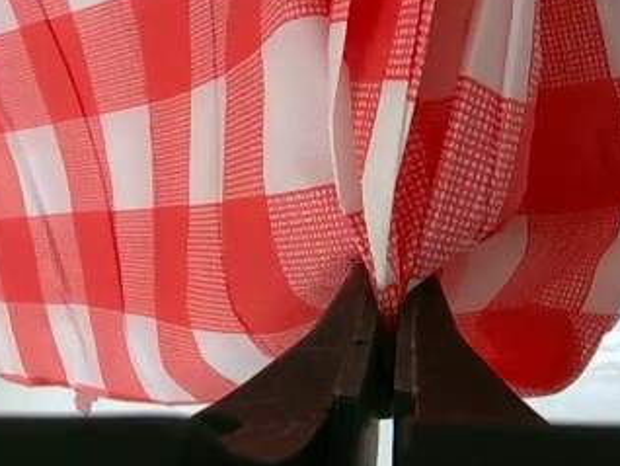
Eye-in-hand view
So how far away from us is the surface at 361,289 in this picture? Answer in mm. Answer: 129 millimetres
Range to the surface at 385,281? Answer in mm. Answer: 127 millimetres
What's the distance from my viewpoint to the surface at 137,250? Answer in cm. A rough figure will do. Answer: 26 centimetres
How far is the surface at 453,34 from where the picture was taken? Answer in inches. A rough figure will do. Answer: 5 inches
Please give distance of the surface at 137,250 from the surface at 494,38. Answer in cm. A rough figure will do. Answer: 16 centimetres
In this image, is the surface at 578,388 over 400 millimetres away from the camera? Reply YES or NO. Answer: NO
